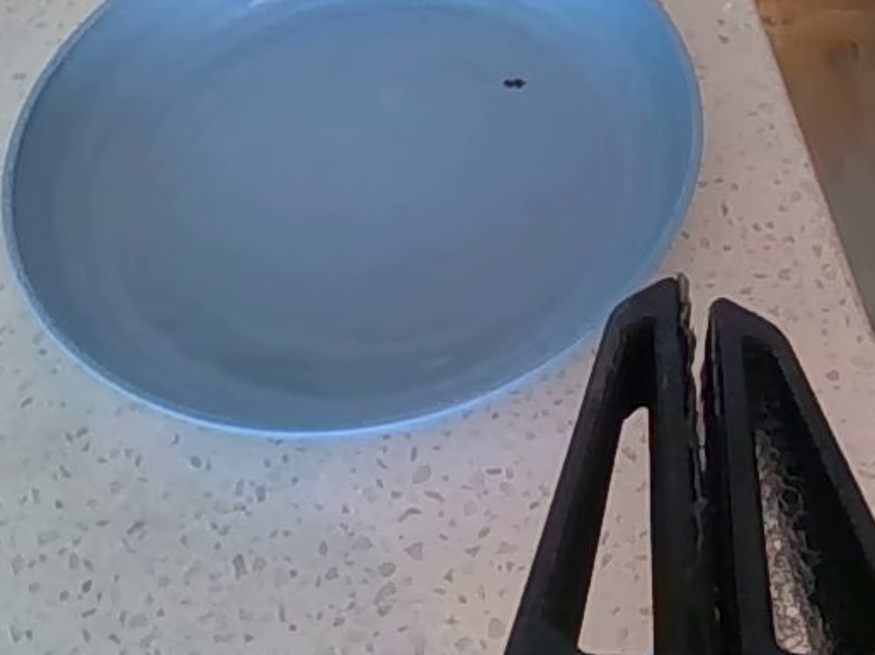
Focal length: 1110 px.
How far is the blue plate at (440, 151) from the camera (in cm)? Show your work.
True size: about 20.0 cm
Opposite edges: (3, 231), (700, 105)
Apparent size = sqrt((700 - 3)^2 + (231 - 105)^2) = 708 px
Depth = focal length * true size / apparent size = 1110 * 20.0 / 708 = 31.4 cm
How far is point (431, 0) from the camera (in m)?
0.368
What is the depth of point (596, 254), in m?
0.319
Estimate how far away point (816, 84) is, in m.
0.658
